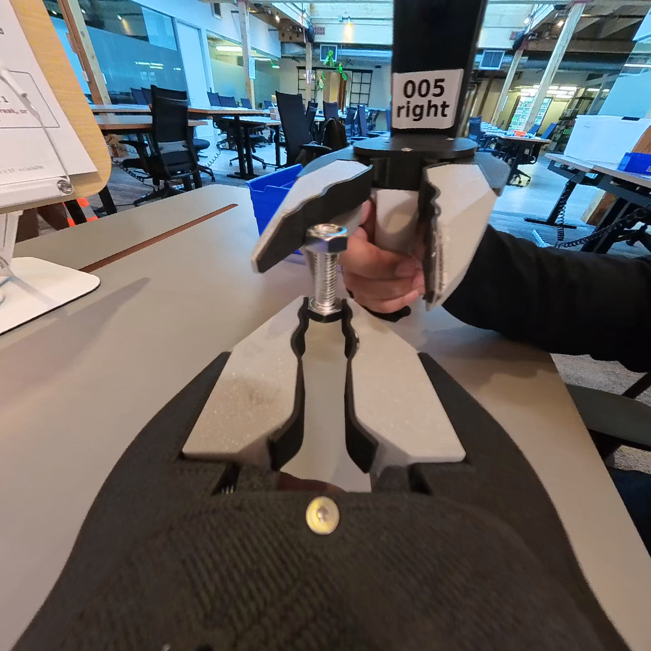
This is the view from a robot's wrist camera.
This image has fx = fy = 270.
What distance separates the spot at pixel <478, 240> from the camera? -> 96 millimetres
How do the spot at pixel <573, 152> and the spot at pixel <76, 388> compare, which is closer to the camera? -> the spot at pixel <76, 388>
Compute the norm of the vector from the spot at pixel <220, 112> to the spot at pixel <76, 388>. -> 3905 millimetres
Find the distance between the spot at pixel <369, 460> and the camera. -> 72 millimetres
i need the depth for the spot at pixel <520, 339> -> 311 millimetres
